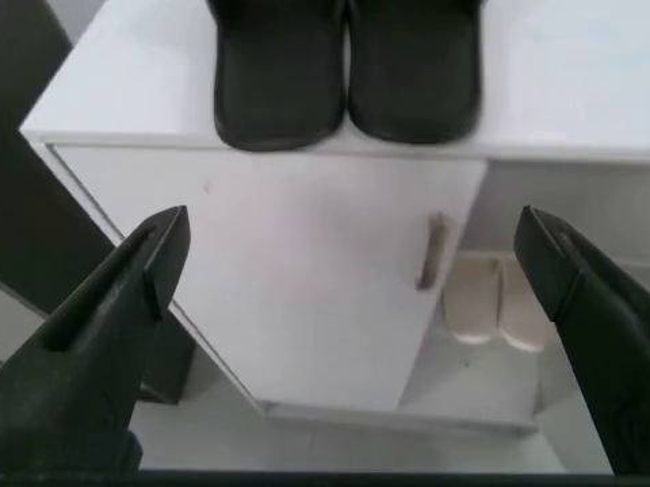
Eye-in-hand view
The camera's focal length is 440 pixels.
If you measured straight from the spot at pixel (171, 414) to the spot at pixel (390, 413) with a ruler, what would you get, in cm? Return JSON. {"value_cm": 49.2}
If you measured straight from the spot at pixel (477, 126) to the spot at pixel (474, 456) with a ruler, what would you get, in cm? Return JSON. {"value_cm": 76.4}
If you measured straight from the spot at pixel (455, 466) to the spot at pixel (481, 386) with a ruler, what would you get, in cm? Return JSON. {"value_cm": 17.7}
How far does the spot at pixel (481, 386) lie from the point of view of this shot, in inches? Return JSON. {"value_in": 32.6}
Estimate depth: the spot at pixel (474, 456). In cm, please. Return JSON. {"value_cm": 87.6}
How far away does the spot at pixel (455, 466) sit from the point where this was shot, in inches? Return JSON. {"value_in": 34.0}
